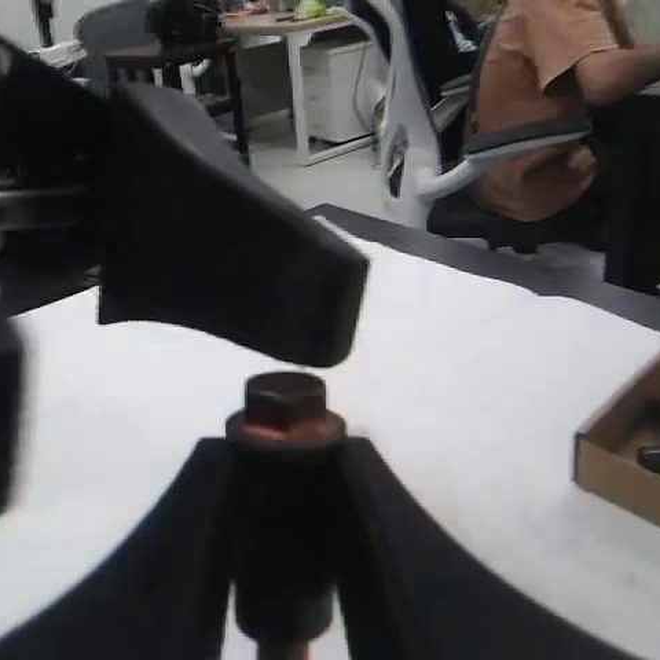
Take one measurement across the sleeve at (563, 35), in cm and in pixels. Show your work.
True size ≈ 16.8 cm
Endpoints: (528, 47), (608, 22)
Size in pixels = sqrt((608 - 528)^2 + (47 - 22)^2) = 84 px
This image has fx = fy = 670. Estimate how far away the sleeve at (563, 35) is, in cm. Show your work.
Distance from the camera = focal length * true size / size in pixels = 670 * 16.8 / 84 = 134.0 cm
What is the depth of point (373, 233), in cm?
85.4
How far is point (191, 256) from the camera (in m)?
0.15
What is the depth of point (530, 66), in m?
1.48
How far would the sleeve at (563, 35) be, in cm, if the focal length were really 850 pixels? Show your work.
Distance from the camera = focal length * true size / size in pixels = 850 * 16.8 / 84 = 170.0 cm
